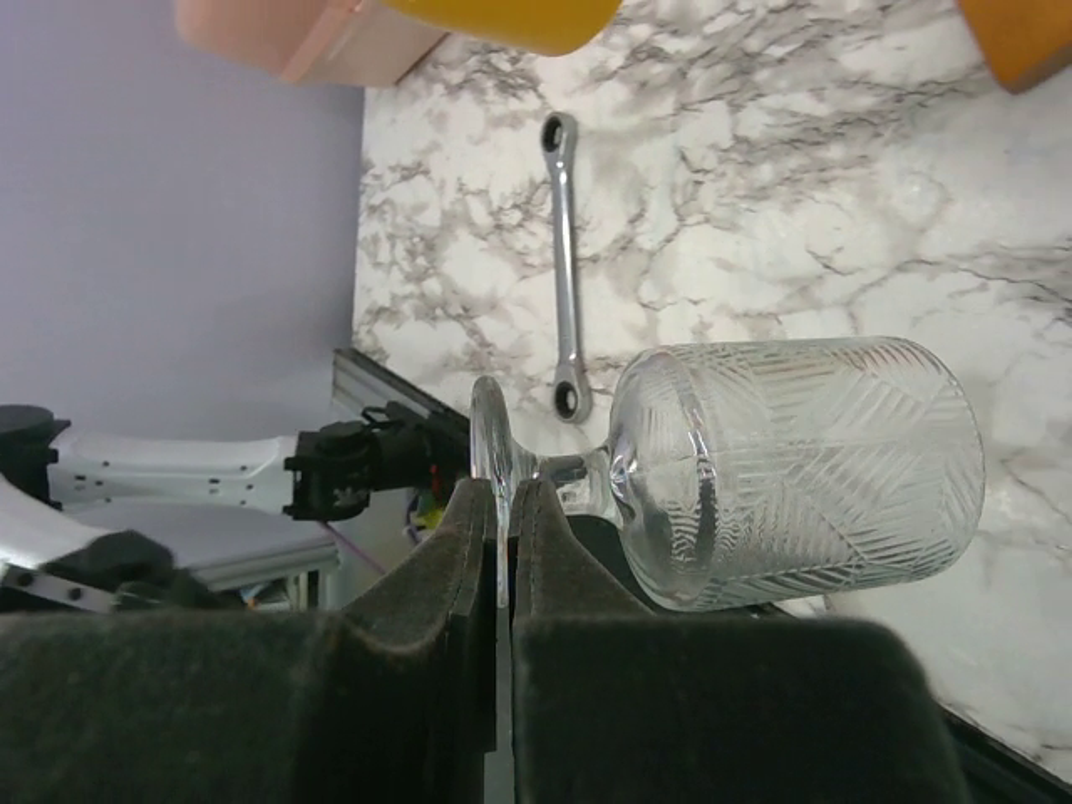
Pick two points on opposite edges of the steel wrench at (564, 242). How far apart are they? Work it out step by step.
True size ≈ 23.1 cm
Edge pixels: (559, 112), (573, 422)
Size in the image = √((573 - 559)² + (422 - 112)²) = 310 px
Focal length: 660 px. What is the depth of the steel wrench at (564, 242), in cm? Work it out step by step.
Depth = focal length · true size / size in the image = 660 · 23.1 / 310 = 49.2 cm
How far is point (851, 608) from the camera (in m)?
0.339
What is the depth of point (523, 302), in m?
0.553
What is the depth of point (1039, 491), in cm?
27.0
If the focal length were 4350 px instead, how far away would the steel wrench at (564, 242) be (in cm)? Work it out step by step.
Depth = focal length · true size / size in the image = 4350 · 23.1 / 310 = 324.1 cm
